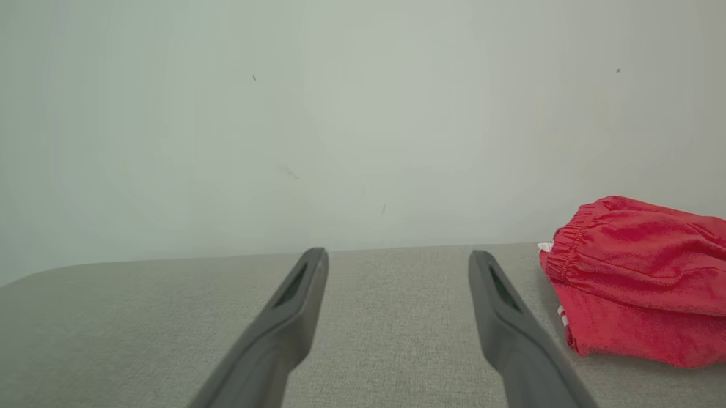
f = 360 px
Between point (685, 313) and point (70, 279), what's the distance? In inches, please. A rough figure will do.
~30 inches
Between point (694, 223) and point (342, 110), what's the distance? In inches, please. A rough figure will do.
~19 inches
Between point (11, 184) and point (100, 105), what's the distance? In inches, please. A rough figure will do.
~12 inches
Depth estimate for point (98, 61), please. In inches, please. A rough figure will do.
~26 inches
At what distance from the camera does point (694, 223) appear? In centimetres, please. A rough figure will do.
~27 centimetres
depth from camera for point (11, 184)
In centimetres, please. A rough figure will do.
~80 centimetres
